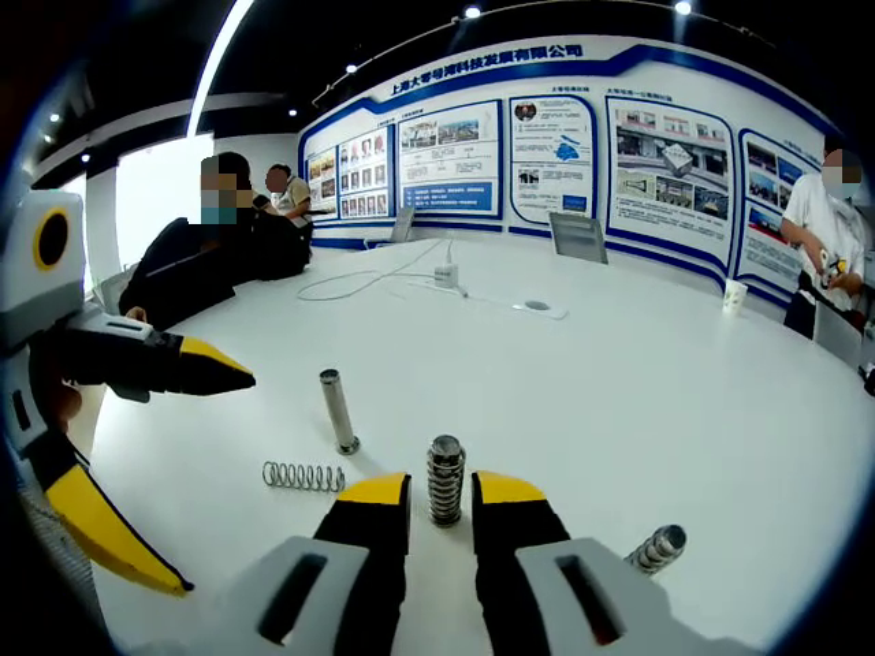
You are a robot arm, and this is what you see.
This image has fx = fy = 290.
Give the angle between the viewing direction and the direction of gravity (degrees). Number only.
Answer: 66
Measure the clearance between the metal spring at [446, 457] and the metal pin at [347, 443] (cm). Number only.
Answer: 7
